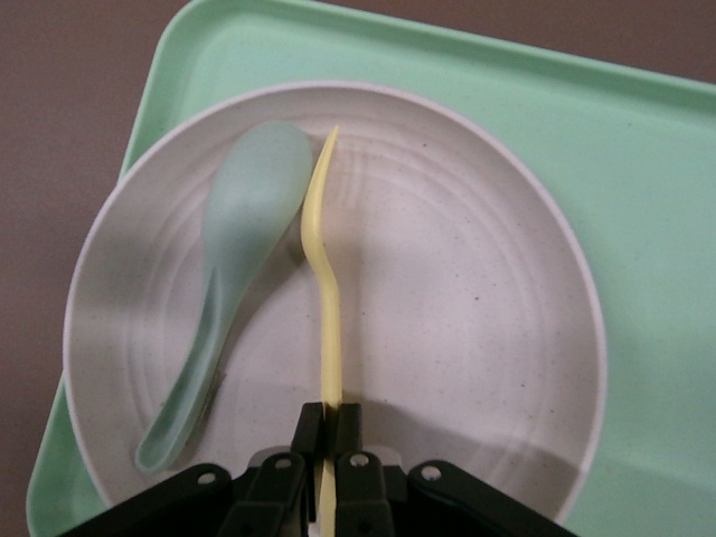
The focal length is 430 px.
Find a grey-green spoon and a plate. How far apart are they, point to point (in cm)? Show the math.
Grey-green spoon: pixel (260, 185), depth ≈ 15.1 cm
Plate: pixel (476, 355), depth ≈ 16.4 cm
Offset across the image ≈ 10.0 cm
Depth offset = 16.4 - 15.1 = 1.3 cm
Distance = √(offset across the image² + depth offset²) = √(10.0² + 1.3²) = 10.1 cm
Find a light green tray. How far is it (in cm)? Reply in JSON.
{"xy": [618, 140], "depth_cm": 16.0}
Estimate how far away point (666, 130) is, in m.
0.157
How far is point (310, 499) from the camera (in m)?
0.127
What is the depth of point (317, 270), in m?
0.162
